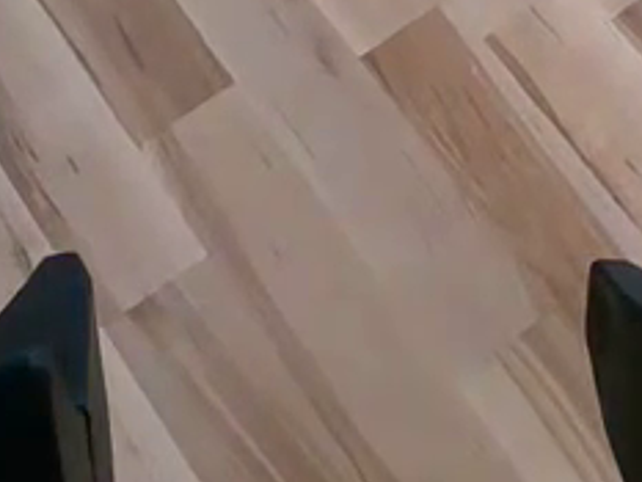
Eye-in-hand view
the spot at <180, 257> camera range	12.8 inches
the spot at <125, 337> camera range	12.6 inches
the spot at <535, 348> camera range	12.4 inches
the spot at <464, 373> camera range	12.4 inches
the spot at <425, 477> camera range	12.1 inches
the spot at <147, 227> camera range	12.9 inches
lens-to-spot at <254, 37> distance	13.5 inches
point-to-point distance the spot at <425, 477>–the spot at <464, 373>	1.5 inches
